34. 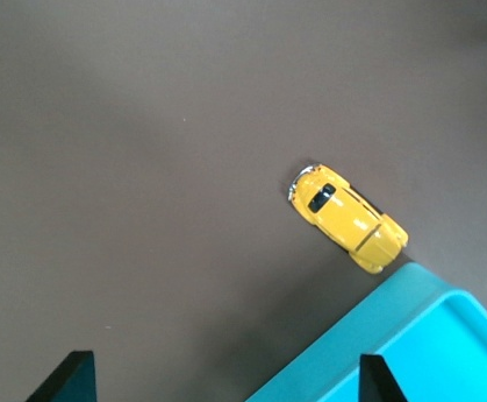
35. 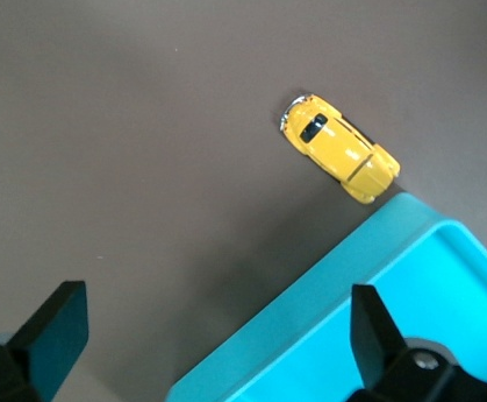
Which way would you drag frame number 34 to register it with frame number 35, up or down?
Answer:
up
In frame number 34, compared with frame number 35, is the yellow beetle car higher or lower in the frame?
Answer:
lower
